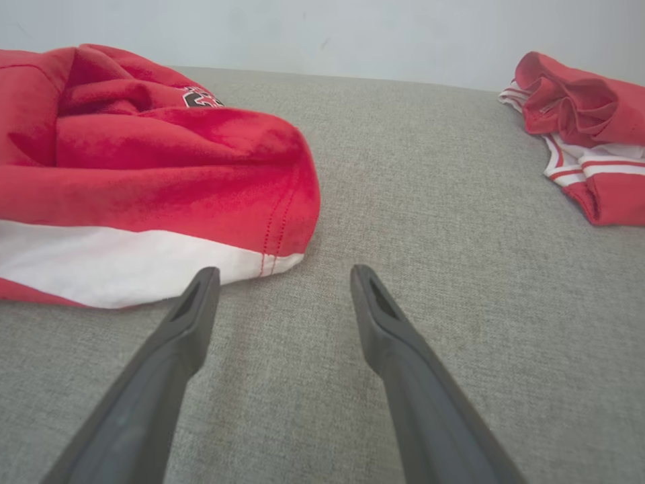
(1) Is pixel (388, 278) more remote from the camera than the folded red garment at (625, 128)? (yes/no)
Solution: No
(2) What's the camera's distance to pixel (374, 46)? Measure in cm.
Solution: 51.5 cm
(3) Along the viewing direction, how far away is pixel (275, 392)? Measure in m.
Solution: 0.121 m
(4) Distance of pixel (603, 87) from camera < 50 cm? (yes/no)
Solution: Yes
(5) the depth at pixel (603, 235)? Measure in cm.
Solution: 18.7 cm
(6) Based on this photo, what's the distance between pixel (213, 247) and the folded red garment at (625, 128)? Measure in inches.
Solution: 9.3 in
